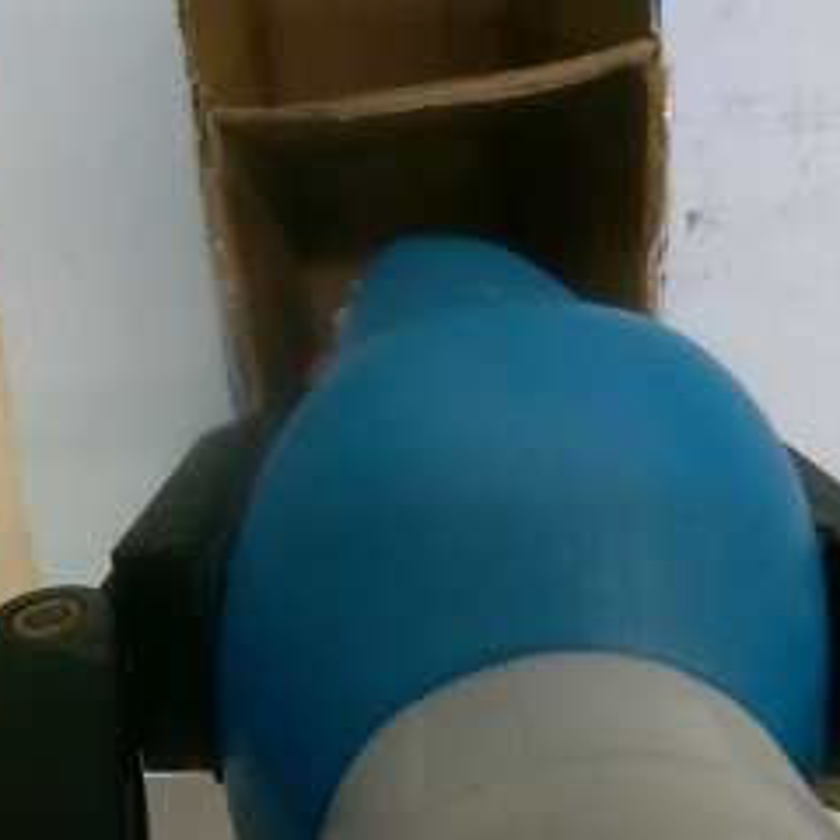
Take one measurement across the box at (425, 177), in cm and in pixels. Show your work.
Actual size ≈ 10.1 cm
Edge pixels: (209, 206), (664, 146)
Size in pixels = √((664 − 209)² + (206 − 146)²) = 459 px
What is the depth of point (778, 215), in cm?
33.5
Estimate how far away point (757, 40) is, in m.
0.318
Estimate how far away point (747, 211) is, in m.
0.334
